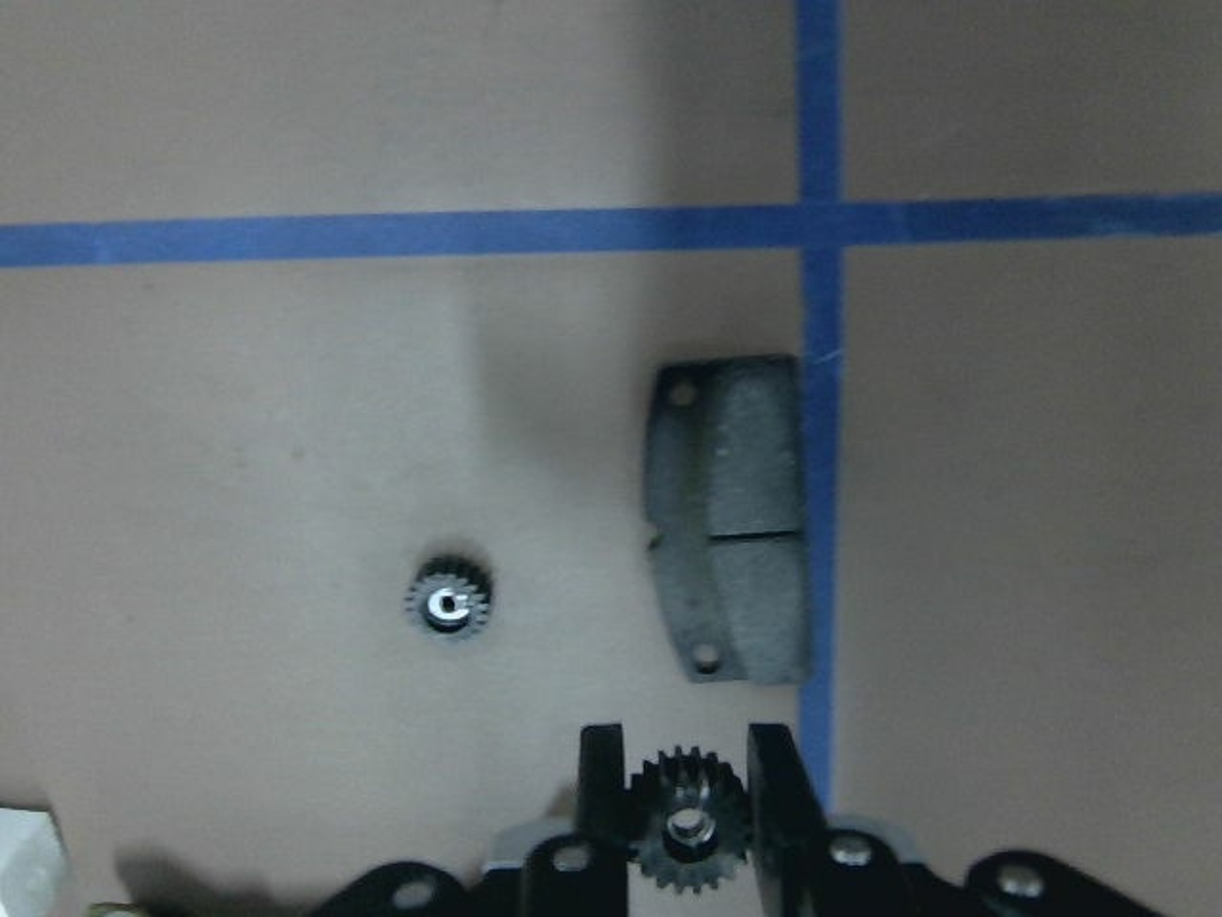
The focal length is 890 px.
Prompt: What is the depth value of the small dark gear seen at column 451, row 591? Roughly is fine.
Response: 23 cm, roughly.

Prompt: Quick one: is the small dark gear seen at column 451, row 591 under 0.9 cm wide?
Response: No

